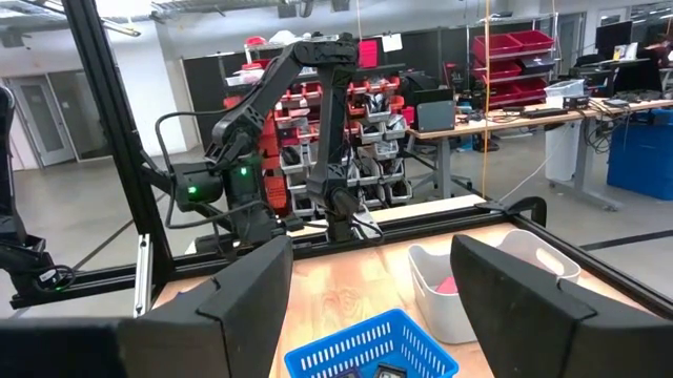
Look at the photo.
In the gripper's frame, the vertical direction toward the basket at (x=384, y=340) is down.
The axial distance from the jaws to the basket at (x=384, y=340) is 23 centimetres.
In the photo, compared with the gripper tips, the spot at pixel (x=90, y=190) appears higher.
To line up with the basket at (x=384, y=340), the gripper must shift right.
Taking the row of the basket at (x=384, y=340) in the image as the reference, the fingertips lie above it.
